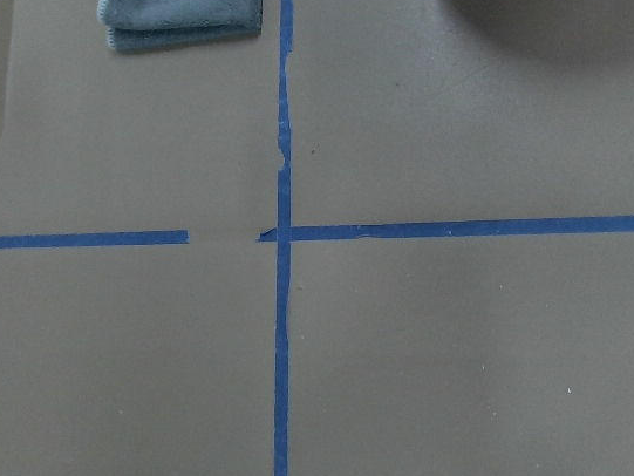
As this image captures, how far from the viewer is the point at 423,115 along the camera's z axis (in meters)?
0.363

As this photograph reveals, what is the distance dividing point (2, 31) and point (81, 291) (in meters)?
0.230

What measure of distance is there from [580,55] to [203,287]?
29.9 centimetres

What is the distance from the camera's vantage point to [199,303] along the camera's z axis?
38.9 cm

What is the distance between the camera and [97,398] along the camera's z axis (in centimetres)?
40.1

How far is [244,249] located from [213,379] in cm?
9.2

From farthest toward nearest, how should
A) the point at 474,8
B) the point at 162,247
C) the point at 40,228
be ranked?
the point at 40,228, the point at 162,247, the point at 474,8

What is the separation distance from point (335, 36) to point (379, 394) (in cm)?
24.9

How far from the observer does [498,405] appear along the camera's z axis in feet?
1.103

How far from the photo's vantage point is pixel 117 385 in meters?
0.399

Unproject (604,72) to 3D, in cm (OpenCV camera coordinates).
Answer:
(18.5, -10.7, 33.9)

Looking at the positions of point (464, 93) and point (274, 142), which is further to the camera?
point (274, 142)

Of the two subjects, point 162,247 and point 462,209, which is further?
point 162,247

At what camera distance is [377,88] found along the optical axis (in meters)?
0.373

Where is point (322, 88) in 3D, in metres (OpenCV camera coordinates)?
(0.004, -0.106, 0.382)

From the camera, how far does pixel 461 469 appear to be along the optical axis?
0.338 m

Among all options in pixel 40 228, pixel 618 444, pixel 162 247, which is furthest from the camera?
pixel 40 228

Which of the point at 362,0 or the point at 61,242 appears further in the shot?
the point at 61,242

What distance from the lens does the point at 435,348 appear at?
1.143ft

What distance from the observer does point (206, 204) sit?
0.394 metres

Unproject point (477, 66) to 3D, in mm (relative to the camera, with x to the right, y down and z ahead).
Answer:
(108, -116, 358)

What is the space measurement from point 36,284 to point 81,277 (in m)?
0.038

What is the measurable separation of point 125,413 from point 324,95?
0.266 m
